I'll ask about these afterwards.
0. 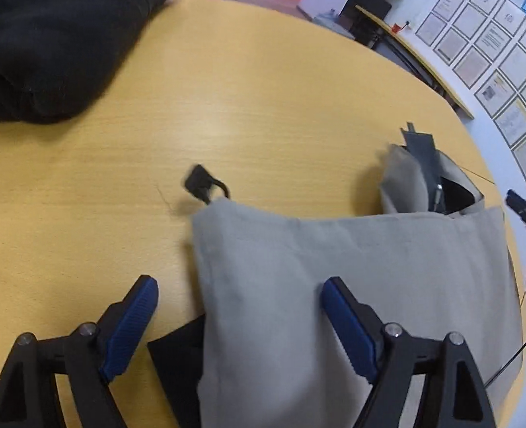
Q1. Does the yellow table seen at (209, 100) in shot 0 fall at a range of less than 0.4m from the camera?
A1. Yes.

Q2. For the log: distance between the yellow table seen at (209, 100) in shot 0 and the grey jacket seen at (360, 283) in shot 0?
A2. About 0.188m.

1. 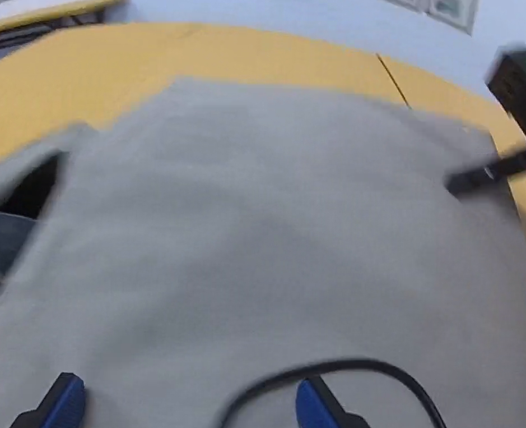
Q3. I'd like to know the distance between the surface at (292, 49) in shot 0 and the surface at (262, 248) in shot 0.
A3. About 0.327m.

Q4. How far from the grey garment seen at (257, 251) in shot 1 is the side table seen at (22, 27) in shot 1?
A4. About 1.796m.

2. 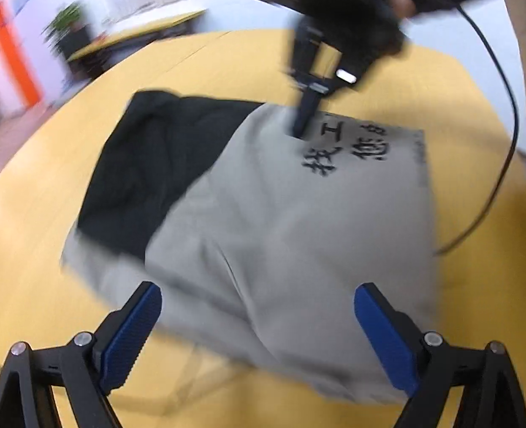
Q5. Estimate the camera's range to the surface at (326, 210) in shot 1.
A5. About 0.193m.

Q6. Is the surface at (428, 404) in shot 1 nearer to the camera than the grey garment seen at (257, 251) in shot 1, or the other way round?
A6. The surface at (428, 404) in shot 1.

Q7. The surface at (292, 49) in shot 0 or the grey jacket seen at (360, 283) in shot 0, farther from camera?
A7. The surface at (292, 49) in shot 0.

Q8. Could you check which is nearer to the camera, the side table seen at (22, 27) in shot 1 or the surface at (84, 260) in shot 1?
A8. The surface at (84, 260) in shot 1.

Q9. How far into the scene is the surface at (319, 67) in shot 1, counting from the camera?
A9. About 0.538m.

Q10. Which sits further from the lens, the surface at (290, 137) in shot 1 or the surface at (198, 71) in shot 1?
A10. The surface at (198, 71) in shot 1.

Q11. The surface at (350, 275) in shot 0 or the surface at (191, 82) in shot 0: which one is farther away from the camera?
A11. The surface at (191, 82) in shot 0.

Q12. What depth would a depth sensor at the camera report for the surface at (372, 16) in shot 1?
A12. About 1.333m.

